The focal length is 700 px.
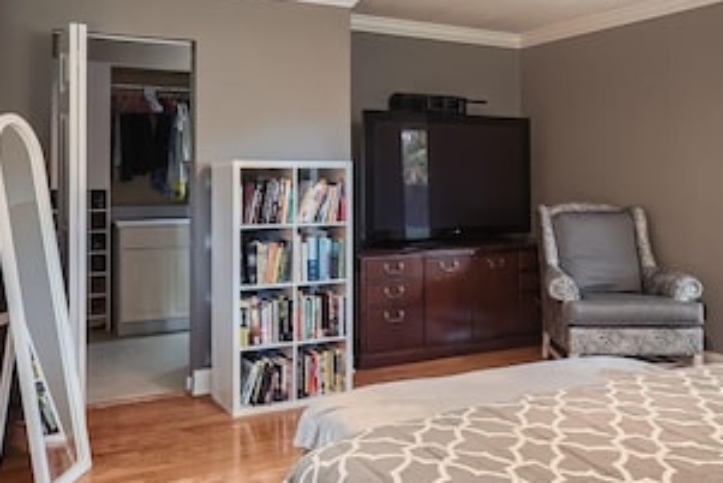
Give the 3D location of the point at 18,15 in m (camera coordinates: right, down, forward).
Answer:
(-1.76, -1.16, 3.41)

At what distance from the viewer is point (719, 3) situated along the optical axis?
4230 millimetres

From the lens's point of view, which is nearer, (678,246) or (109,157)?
(678,246)

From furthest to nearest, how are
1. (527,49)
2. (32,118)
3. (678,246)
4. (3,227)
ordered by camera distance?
(527,49)
(678,246)
(32,118)
(3,227)

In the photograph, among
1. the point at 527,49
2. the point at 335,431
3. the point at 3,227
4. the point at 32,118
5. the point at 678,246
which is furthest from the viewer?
the point at 527,49

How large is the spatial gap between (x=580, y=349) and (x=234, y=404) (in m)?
2.02

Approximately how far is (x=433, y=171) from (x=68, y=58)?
2.60 metres

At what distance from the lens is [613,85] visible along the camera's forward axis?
4.93m

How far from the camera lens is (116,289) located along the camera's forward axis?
5.46m

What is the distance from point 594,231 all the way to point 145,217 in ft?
11.6

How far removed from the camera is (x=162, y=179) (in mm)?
5940

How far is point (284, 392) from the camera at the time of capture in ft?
12.6

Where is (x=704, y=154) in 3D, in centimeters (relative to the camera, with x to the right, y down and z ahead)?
(214, -56, 442)

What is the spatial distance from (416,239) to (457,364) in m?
0.88

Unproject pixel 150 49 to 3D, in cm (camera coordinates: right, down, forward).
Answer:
(-158, -144, 503)

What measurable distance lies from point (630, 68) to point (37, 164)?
12.7ft

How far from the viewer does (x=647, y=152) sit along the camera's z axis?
4.76 meters

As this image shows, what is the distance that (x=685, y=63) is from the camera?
446cm

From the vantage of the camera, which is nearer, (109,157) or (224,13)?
(224,13)

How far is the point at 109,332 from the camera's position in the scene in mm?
5532

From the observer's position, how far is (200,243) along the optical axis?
4.11 metres

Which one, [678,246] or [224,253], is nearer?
[224,253]

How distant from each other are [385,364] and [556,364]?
2.17 meters
